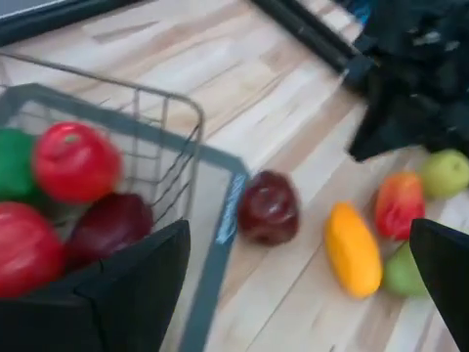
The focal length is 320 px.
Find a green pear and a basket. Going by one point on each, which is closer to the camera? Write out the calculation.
Green pear: pixel (447, 170), depth ~ 47.7 cm
Basket: pixel (21, 92), depth ~ 35.6 cm
Depths: 35.6 < 47.7
Answer: basket
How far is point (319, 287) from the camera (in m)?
0.375
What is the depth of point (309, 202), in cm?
42.8
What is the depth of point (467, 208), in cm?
53.7
